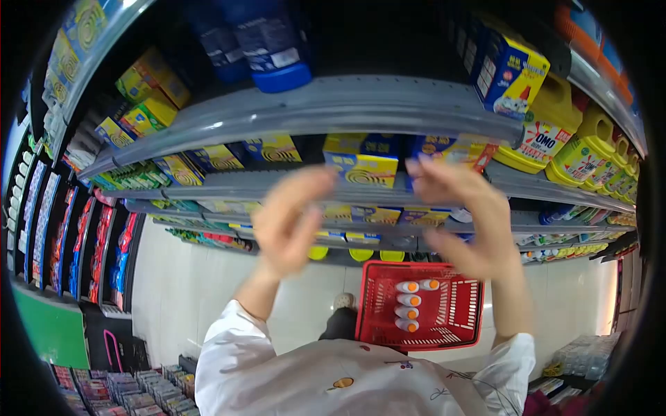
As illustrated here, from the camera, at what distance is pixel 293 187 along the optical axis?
0.188m

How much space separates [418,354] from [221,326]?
59.3 centimetres

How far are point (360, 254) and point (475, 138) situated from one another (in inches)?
38.54

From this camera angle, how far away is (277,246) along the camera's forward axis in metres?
0.194

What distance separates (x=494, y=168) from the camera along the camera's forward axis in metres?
0.295

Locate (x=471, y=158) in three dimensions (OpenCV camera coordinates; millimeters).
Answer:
(229, -80, 275)

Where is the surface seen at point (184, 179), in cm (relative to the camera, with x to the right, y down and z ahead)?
(-40.6, -8.3, 50.4)

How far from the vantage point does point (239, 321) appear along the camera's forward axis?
271mm

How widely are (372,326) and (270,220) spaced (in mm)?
714

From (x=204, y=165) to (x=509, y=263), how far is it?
667 millimetres

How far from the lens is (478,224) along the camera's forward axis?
125mm

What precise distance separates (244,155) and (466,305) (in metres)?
0.910

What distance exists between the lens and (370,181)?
41.9cm

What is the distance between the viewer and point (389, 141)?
361 mm

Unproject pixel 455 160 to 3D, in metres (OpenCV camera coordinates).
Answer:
(0.202, -0.075, 0.285)

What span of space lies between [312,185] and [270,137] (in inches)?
11.37

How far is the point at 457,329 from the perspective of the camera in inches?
25.04

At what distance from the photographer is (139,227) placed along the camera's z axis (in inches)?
63.46
